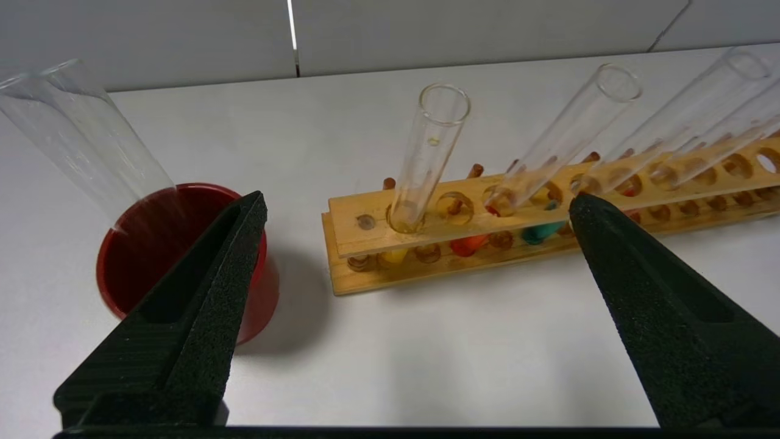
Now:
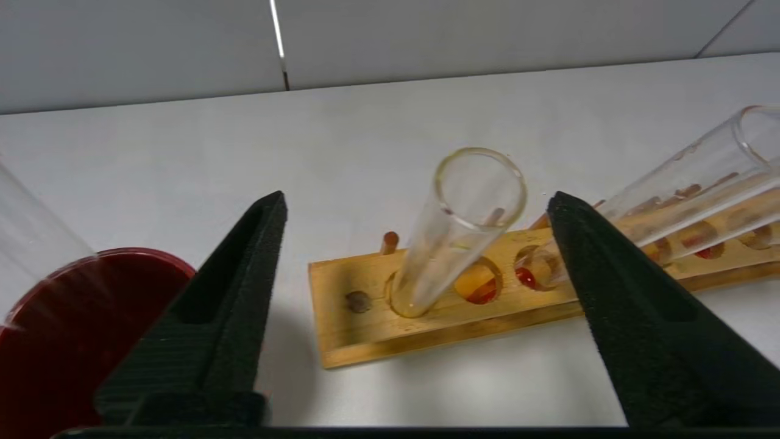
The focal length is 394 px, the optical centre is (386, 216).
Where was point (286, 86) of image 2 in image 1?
[298, 74]
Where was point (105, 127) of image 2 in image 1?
[145, 106]
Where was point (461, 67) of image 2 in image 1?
[447, 58]
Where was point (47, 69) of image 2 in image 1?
[101, 56]
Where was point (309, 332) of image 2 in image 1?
[323, 267]
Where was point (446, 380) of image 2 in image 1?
[434, 305]
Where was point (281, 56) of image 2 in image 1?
[295, 48]
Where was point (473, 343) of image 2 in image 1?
[455, 277]
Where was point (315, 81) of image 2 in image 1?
[322, 69]
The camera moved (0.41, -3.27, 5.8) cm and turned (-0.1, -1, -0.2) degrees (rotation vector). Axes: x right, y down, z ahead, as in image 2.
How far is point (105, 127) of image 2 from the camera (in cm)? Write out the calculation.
Match in image 1: (145, 106)
Lens distortion: small
With the camera's turn undone = (145, 106) rotated by (0.1, 1, 0.2) degrees = (155, 106)
Disparity in x = 155 - 105 = 50 px
Pixels from centre = 155 - 386 = -231 px
Depth = (focal length * move right - pixels from centre * move ahead) / disparity = (394 * 0.41 - (-231) * 5.8) / 50 = (161.54 - (-1339.8)) / 50 = 1501.34 / 50 = 30.0 cm
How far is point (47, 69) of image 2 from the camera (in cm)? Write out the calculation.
Match in image 1: (101, 56)
Lens distortion: small
With the camera's turn undone = (101, 56) rotated by (0.1, 1, 0.2) degrees = (112, 56)
Disparity in x = 112 - 47 = 65 px
Pixels from centre = 112 - 386 = -274 px
Depth = (focal length * move right - pixels from centre * move ahead) / disparity = (394 * 0.41 - (-274) * 5.8) / 65 = (161.54 - (-1589.2)) / 65 = 1750.74 / 65 = 26.9 cm
